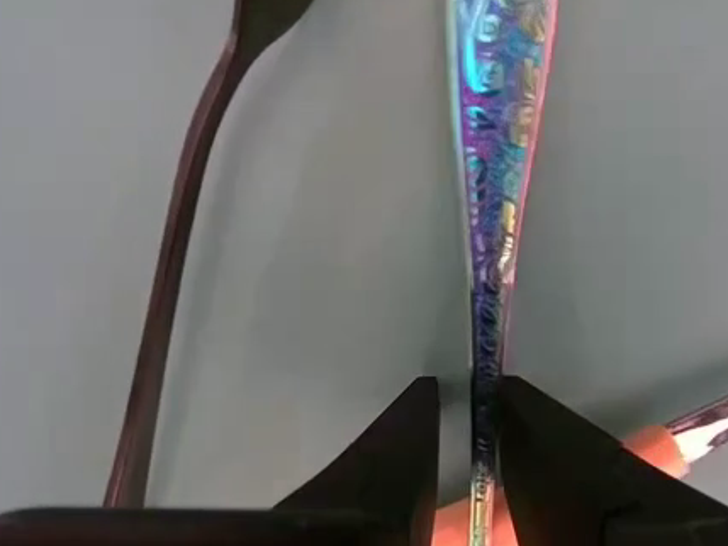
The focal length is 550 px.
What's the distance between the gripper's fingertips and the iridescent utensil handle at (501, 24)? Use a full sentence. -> Measured from the fingertips, the iridescent utensil handle at (501, 24) is 2.7 inches away.
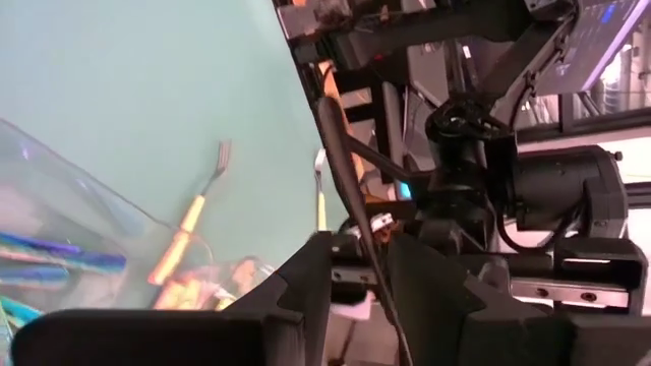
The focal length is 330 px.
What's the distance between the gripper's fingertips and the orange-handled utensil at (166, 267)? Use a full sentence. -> Measured from the fingertips, the orange-handled utensil at (166, 267) is 12.8 inches away.
